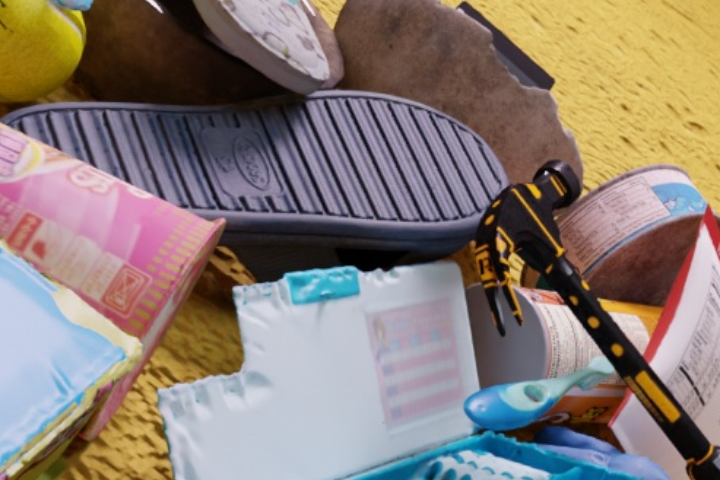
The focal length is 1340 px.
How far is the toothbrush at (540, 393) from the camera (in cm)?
60.6
